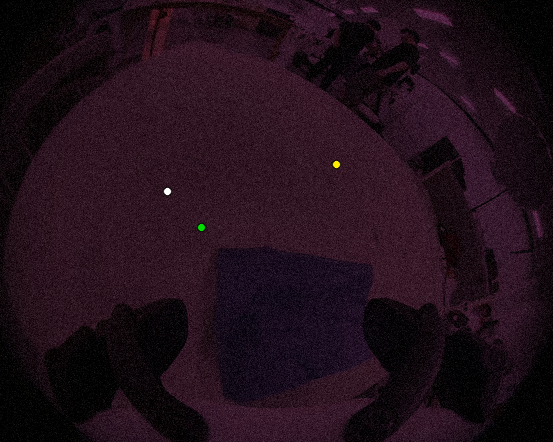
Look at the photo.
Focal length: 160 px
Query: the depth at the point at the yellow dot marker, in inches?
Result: 14.6 in
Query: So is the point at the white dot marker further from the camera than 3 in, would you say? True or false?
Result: true
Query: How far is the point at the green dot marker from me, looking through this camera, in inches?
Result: 7.1 in
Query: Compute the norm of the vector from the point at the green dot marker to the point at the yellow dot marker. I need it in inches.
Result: 13.3 in
